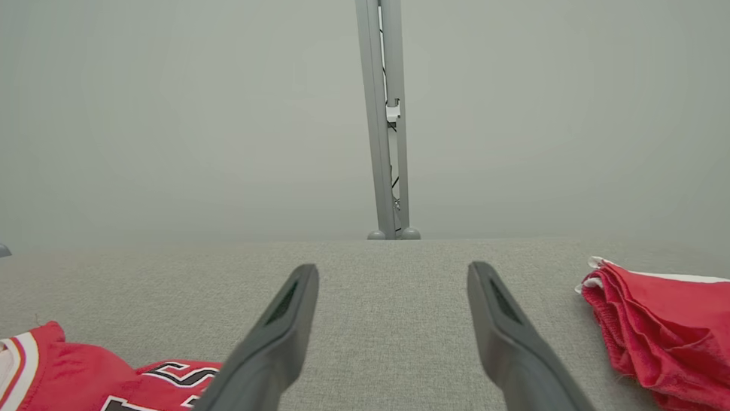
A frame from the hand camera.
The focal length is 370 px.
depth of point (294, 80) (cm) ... 70.2
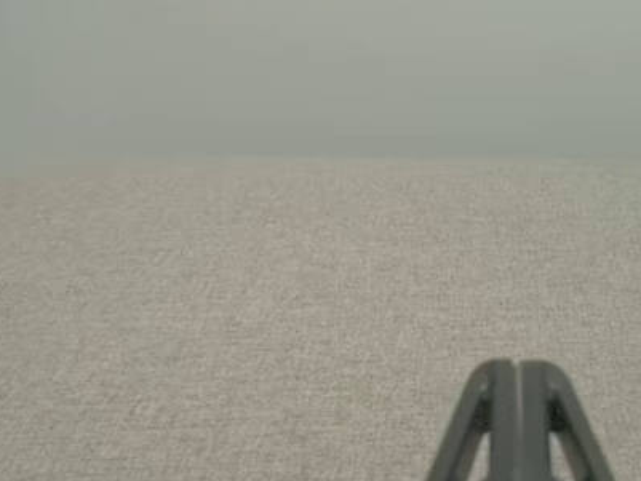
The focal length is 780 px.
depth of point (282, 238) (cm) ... 37.5
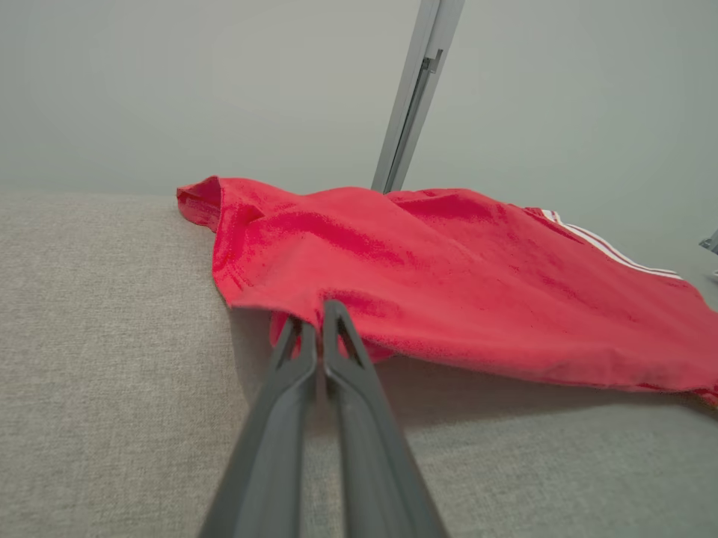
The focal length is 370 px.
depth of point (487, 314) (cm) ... 22.3
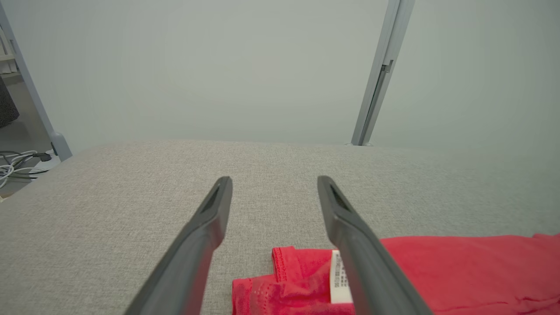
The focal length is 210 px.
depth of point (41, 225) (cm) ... 20.5
